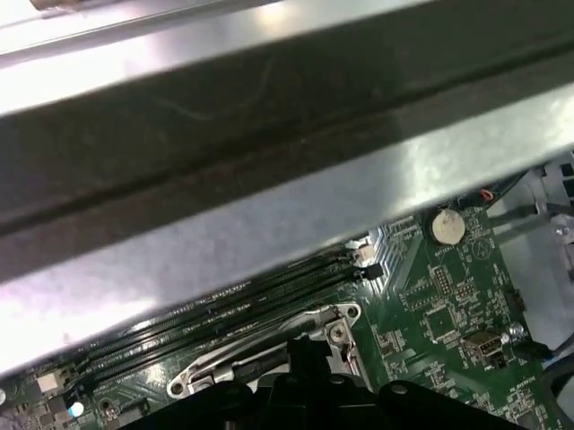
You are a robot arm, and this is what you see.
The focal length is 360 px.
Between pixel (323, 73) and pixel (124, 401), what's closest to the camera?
pixel (323, 73)
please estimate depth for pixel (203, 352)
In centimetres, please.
17.4cm
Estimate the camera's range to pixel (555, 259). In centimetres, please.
22.9cm
